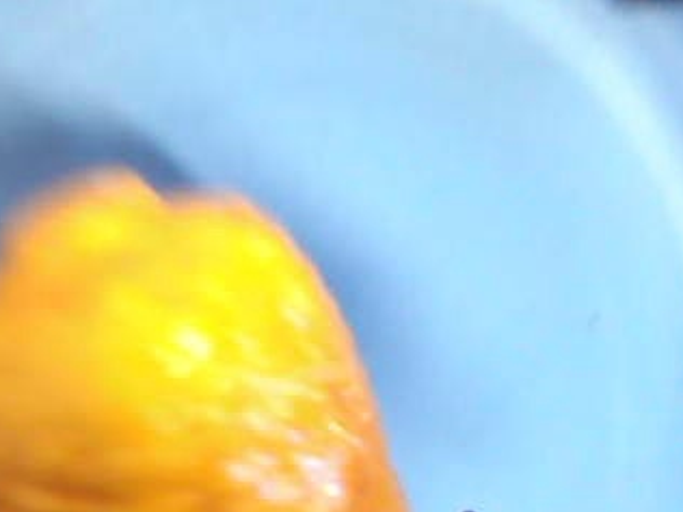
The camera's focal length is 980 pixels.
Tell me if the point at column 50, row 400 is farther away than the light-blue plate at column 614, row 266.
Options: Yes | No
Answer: No
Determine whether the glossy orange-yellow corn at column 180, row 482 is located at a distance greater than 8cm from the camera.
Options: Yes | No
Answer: Yes
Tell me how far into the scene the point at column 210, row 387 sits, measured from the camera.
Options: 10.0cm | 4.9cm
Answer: 10.0cm
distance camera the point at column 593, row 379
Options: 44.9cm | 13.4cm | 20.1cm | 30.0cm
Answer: 20.1cm
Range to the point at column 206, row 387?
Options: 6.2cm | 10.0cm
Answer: 10.0cm
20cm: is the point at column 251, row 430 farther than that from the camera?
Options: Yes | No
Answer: No
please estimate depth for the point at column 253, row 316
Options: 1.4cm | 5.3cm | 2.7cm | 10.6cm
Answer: 10.6cm
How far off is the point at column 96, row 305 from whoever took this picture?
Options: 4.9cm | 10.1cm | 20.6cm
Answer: 10.1cm
